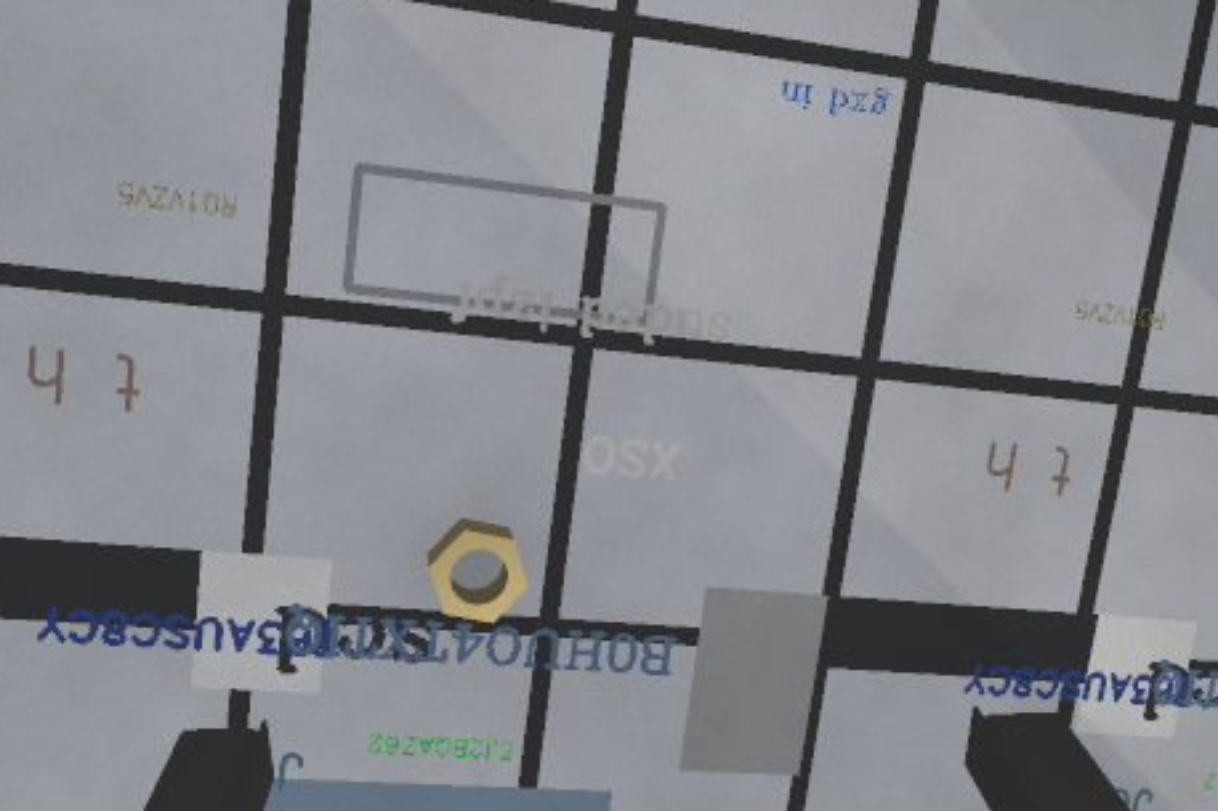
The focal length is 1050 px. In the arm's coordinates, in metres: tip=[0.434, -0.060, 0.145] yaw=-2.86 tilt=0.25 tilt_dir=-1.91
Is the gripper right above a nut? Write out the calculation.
Nut: at (487, 596)
Spot straight below the gripper: (559, 611)
Gap right in the image ~ -0.014 m
Gap up in the image ~ 0.005 m
Image right, in the arm's axes = (cos(yaw), sin(yaw)) = (cos(-2.86), sin(-2.86)) = (-0.961, -0.278)
Image up, in the arm's axes = (-sin(yaw), cos(yaw)) = (0.278, -0.961)
Move = gap right * image right + gap up * image up = -0.014 * (-0.961, -0.278) + 0.005 * (0.278, -0.961) = (0.015, -0.001) m
Target = tip + move = (0.434, -0.060) + (0.015, -0.001) = (0.449, -0.061) m
Distance to move = sqrt(0.015**2 + (-0.001)**2) = 0.015 m
Lined up (within 0.02 m)? 0.015 < 0.02, so yes
